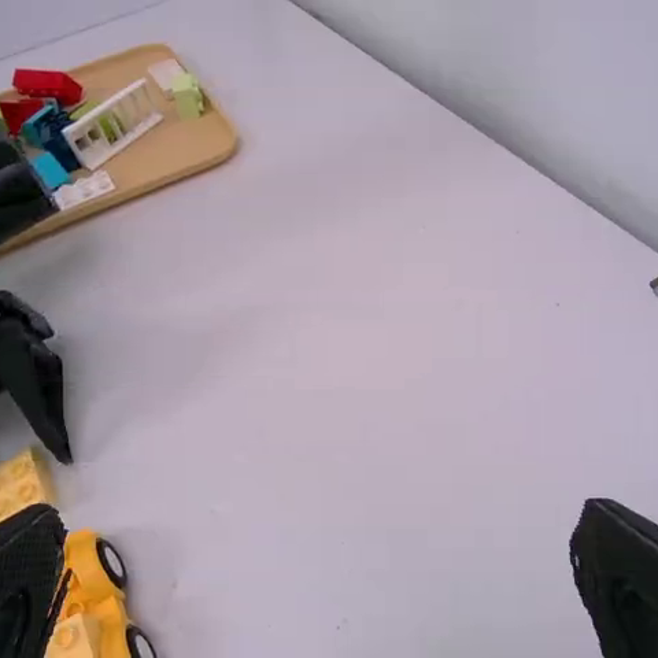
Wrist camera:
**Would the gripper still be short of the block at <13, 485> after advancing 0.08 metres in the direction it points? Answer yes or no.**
yes

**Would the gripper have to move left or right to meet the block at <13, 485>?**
left

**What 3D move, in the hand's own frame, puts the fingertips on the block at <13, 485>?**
left by 0.173 metres, then down by 0.134 metres, then forward by 0.162 metres

